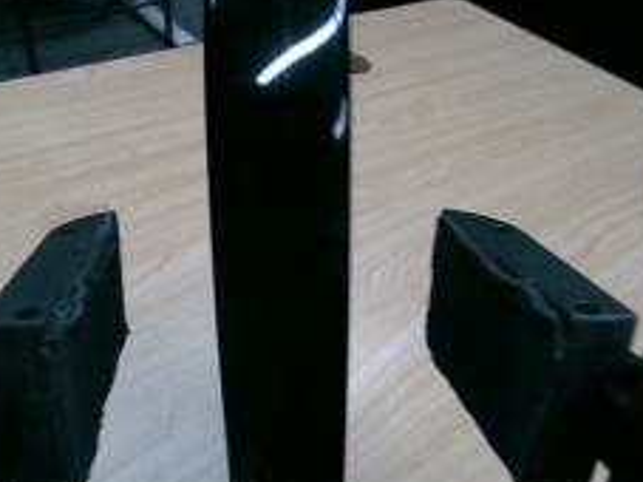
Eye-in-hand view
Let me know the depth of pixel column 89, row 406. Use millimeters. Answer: 82 mm
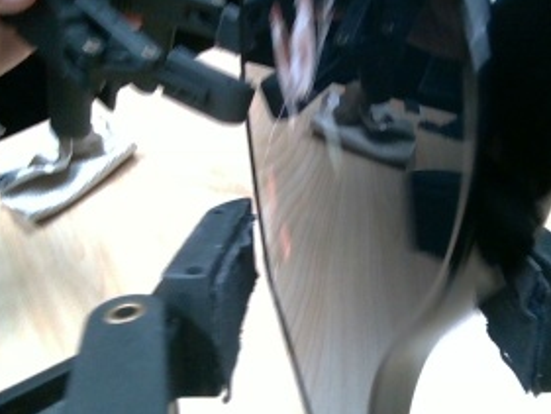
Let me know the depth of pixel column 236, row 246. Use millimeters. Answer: 86 mm
